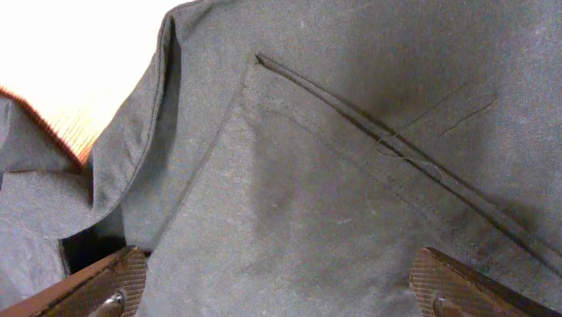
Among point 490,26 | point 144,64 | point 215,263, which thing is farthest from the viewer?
point 215,263

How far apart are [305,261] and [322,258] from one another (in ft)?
0.042

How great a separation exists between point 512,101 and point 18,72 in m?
0.340

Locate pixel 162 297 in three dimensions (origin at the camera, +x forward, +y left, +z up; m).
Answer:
(0.248, 0.104, -0.121)

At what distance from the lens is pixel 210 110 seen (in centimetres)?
18.1

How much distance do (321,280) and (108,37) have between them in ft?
0.714

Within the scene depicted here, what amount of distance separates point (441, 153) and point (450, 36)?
0.055 m

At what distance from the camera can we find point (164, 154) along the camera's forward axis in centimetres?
20.3

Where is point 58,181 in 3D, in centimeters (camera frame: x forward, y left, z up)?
(16.9, 13.3, -1.4)

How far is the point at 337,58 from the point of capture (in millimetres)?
148

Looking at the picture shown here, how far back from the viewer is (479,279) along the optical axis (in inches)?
2.72

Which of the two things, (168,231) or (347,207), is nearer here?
(347,207)

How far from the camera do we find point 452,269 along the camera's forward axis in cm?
7.5

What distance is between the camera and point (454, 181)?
14.5 cm

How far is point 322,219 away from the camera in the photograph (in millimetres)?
176

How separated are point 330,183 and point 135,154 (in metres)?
0.117

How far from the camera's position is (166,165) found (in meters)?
0.206

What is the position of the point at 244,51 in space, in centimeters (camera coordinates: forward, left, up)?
(16.3, 2.1, 6.1)

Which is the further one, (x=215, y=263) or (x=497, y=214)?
(x=215, y=263)

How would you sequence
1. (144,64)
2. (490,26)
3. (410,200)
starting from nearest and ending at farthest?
(490,26) < (410,200) < (144,64)

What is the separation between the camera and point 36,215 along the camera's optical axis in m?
0.172

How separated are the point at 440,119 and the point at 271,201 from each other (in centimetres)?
10.6

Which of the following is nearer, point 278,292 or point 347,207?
point 347,207
